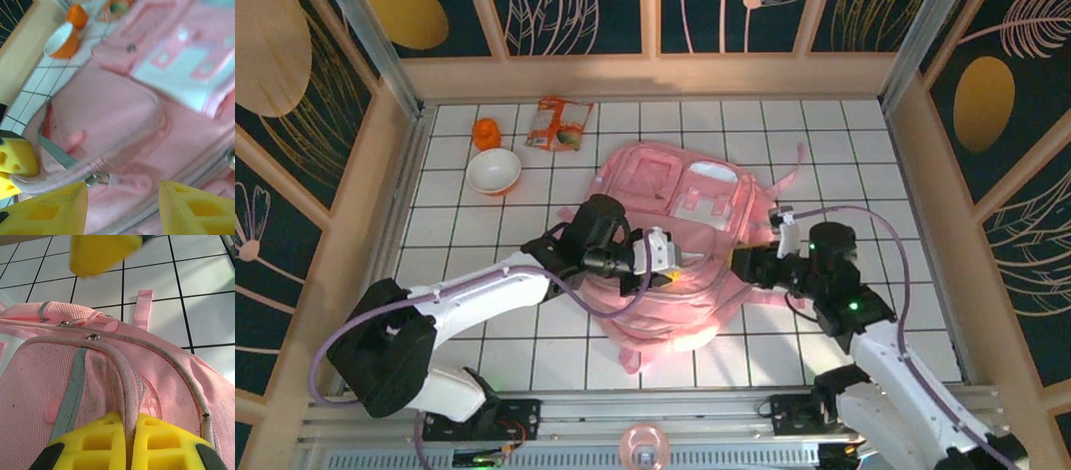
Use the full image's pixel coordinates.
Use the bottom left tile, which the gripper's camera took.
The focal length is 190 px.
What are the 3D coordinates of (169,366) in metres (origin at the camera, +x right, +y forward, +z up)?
(0.033, 0.122, -0.009)

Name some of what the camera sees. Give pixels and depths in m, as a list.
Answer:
- student bag (40, 382): 0.136 m

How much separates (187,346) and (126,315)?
0.370 feet

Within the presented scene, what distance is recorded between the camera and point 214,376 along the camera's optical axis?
0.426ft

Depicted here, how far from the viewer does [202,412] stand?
10.0 cm

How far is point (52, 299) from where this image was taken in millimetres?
384

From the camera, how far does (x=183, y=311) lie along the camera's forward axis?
304 mm

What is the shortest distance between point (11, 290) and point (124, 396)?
446 mm

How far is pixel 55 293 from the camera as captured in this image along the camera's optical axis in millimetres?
396

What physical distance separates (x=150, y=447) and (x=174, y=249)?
0.42 metres

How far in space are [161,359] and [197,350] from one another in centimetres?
15.8

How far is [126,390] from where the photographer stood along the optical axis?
0.09 m

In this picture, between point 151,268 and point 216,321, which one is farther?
point 151,268

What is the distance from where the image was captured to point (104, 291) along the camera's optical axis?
14.45 inches

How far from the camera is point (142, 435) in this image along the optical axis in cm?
7.0

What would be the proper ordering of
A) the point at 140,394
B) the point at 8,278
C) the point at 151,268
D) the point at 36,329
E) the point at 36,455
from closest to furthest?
1. the point at 140,394
2. the point at 36,455
3. the point at 36,329
4. the point at 151,268
5. the point at 8,278

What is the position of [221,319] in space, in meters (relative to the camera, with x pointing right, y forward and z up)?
(0.154, 0.281, 0.049)

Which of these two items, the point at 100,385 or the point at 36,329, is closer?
the point at 100,385
